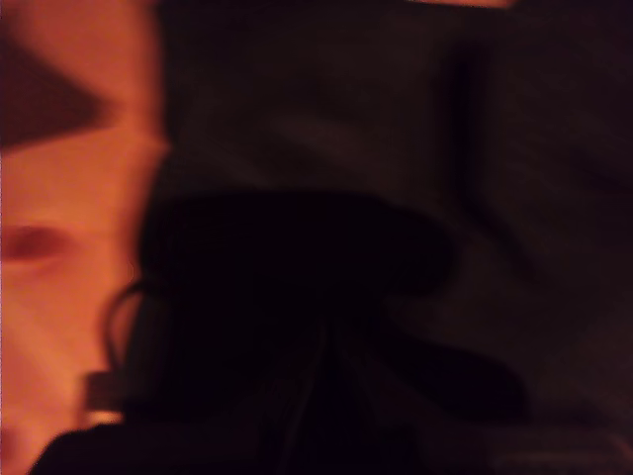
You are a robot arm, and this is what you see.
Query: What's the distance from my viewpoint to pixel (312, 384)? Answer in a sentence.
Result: Pixel (312, 384) sits about 9.6 cm away.
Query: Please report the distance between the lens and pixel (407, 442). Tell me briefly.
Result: Around 5.9 cm.
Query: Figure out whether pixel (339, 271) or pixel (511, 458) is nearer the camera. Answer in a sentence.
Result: I'd say pixel (511, 458).
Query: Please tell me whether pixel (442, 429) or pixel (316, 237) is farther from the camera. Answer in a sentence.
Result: Pixel (316, 237), it's more distant.
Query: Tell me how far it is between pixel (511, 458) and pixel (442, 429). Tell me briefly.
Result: About 0.8 cm.
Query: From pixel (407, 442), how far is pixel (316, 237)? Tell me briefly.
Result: About 11.9 cm apart.
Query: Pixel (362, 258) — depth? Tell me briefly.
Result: About 17.2 cm.
